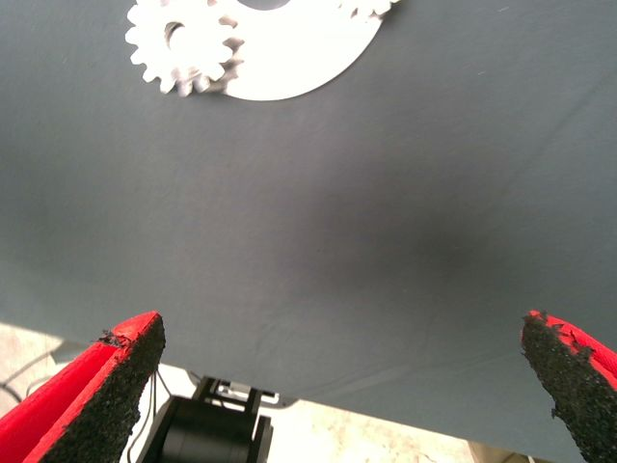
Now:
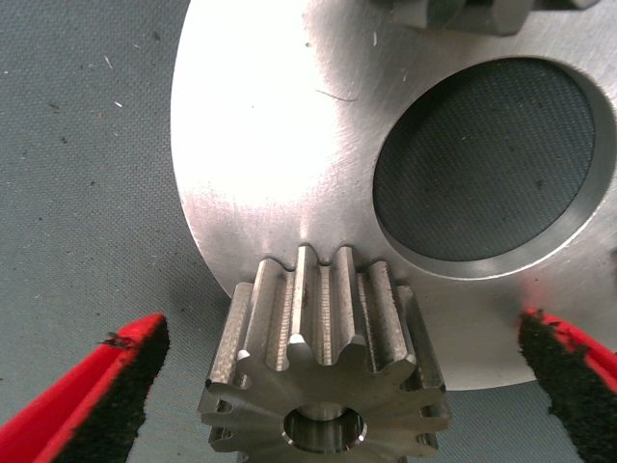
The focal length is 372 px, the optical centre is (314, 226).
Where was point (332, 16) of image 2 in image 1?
out of view
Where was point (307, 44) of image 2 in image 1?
out of view
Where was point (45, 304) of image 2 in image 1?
[60, 53]
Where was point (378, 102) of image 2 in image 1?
out of view
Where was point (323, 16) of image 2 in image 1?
out of view
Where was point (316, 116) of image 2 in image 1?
out of view
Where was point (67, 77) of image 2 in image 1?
out of view
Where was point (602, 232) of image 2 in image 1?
out of view
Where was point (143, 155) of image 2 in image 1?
out of view
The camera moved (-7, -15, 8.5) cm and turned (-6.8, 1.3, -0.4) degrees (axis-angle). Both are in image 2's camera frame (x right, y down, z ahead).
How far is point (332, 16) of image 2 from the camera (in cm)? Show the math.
Same point in image 1: out of view, so can't triangulate
Estimated depth ≈ 6.3 cm
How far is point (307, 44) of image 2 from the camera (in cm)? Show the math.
Same point in image 1: out of view, so can't triangulate
Estimated depth ≈ 6.6 cm
